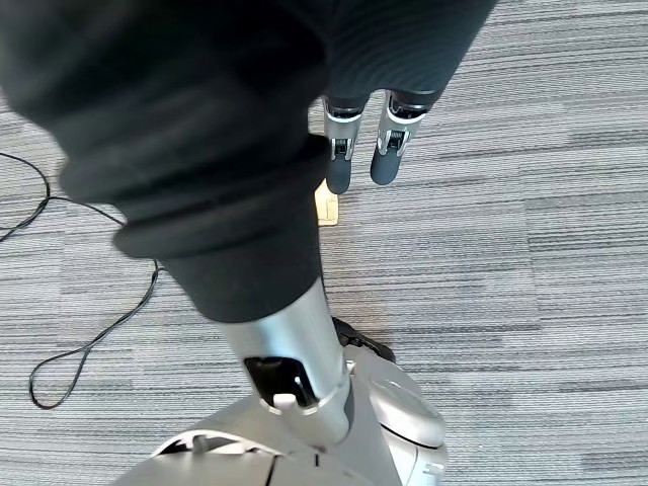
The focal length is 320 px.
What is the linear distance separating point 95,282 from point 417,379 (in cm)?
65.1

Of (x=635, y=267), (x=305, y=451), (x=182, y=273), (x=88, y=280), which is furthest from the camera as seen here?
(x=88, y=280)

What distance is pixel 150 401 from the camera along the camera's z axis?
2.022 feet

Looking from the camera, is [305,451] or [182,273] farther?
[305,451]

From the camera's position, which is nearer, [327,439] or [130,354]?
[327,439]

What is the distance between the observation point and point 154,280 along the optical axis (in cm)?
63.5

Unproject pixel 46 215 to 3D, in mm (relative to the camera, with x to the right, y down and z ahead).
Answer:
(-557, -92, 686)

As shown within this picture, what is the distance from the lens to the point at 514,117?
59.9cm

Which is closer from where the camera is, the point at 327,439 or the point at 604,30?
the point at 327,439

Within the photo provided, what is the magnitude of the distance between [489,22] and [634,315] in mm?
597

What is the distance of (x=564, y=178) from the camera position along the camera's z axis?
1.889ft

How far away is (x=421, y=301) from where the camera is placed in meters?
0.58

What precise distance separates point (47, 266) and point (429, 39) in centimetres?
84.0

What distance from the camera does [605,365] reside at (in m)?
0.53

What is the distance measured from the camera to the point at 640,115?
570 millimetres

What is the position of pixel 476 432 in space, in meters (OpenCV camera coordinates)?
(0.286, 0.296, 0.545)

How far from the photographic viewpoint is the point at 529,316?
55.7cm

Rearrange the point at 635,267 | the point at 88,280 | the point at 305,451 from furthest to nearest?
the point at 88,280 > the point at 635,267 > the point at 305,451

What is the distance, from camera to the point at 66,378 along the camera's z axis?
0.65 meters

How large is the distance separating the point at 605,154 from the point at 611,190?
0.07 m

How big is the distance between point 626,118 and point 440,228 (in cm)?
38.6

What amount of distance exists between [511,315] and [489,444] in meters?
0.22

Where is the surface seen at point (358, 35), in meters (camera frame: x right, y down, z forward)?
(0.010, -0.042, 0.060)
